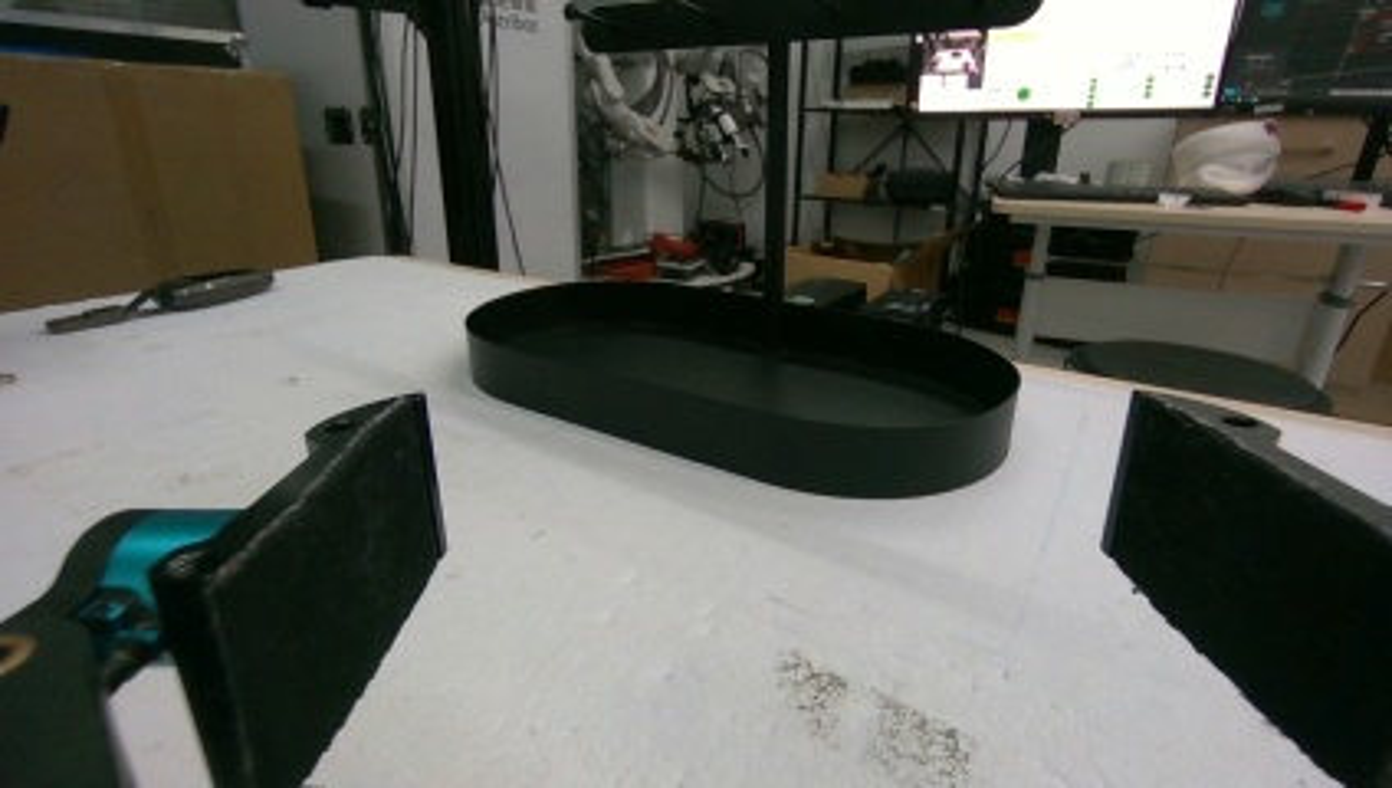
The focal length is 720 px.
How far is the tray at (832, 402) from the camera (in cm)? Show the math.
Real span ~ 25.4 cm
Opposite edges: (470, 339), (1010, 434)
Span in pixels = sqrt((1010 - 470)**2 + (434 - 339)**2) = 548 px
Depth = focal length * real span / span in pixels = 720 * 25.4 / 548 = 33.4 cm
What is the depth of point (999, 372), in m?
0.34
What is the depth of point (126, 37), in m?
2.11
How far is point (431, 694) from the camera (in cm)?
17.7
